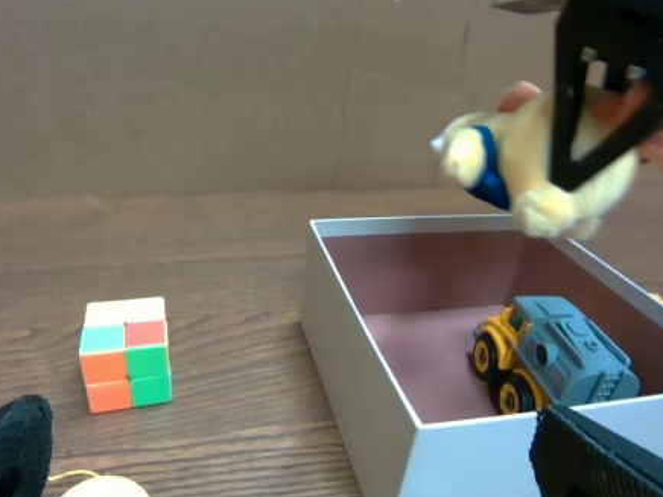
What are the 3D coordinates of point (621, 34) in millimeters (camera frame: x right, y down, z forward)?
(115, -86, 204)

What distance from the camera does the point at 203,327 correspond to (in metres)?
0.381

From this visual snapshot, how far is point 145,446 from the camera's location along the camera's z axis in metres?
0.281

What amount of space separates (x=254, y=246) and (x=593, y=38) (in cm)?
35.3

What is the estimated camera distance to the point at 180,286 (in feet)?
1.394

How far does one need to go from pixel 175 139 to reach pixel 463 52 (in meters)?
0.363

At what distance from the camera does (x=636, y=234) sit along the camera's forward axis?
0.622 m

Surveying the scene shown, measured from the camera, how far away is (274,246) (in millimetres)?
502

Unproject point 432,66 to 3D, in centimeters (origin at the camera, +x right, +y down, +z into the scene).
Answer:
(12.2, -22.3, 61.1)

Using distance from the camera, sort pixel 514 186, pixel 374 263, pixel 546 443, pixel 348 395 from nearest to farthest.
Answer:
pixel 546 443, pixel 514 186, pixel 348 395, pixel 374 263

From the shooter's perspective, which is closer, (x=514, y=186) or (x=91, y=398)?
(x=514, y=186)

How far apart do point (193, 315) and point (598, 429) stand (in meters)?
0.347

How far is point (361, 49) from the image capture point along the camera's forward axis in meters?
0.574

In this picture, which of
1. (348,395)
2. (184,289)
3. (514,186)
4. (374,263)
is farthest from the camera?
(184,289)

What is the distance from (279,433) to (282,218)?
0.995ft

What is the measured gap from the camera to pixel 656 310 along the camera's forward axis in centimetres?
31.4

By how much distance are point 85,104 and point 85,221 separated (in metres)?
0.127

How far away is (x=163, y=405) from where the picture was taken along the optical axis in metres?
0.309

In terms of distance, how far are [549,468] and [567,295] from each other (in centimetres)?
31.7

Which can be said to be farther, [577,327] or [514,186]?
[577,327]

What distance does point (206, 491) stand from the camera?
0.860 ft

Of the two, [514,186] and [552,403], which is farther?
[552,403]

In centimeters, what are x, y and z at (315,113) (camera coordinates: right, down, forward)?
(-2.0, -16.3, 59.6)
